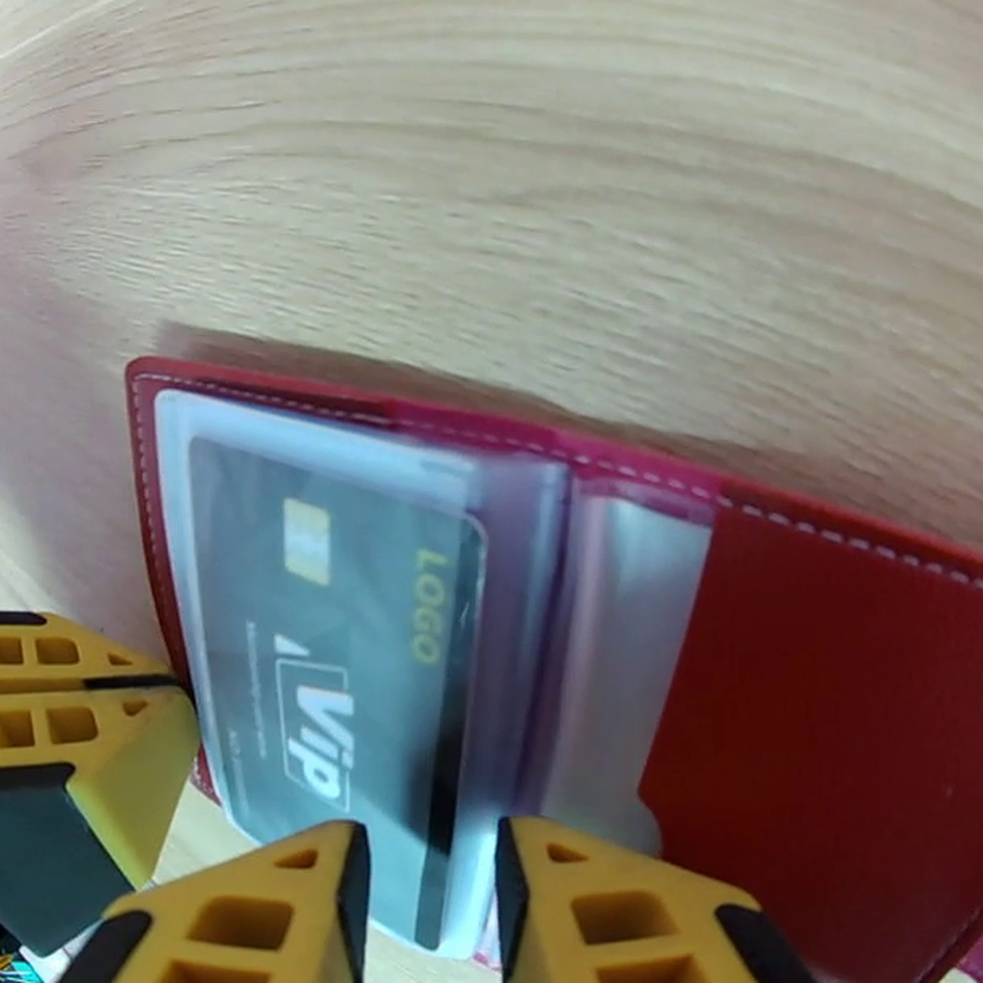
If this photo were cut into a left photo and a right photo, which one, left or right, would the dark VIP card @ (340, 589) mostly fit into? -> left
If I add a logo on one half, which half makes it overlap the dark VIP card @ (340, 589), right or left? -> left
